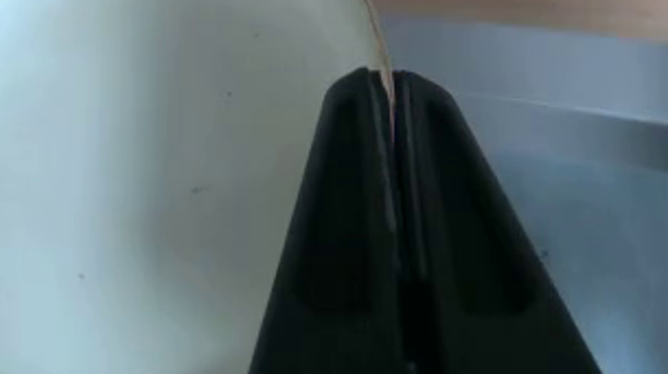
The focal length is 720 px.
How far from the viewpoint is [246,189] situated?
16.1cm

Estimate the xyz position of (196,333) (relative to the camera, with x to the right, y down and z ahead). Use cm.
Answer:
(-3.0, 3.2, 16.2)

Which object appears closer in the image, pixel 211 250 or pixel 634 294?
pixel 211 250

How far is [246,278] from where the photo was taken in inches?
6.27

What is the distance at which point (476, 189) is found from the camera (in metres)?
0.095

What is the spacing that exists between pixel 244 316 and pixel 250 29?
63 millimetres

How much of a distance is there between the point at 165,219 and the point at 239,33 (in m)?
0.046

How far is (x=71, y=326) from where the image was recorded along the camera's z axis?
16.9 cm

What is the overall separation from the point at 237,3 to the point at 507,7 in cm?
6.4

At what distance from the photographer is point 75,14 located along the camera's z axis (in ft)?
0.569

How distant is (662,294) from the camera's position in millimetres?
833

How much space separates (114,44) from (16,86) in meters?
0.029

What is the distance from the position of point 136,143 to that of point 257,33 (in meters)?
0.040

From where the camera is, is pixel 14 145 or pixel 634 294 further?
pixel 634 294

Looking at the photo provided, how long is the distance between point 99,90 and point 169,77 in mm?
19

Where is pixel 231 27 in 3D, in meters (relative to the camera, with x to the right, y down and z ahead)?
(-0.024, -0.036, 0.161)

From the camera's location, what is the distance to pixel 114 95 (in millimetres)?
171

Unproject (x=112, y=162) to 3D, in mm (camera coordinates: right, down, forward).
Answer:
(-53, -6, 171)

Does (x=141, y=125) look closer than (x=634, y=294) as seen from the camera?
Yes

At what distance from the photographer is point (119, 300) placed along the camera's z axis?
16.7 cm

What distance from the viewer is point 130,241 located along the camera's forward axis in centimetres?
16.8
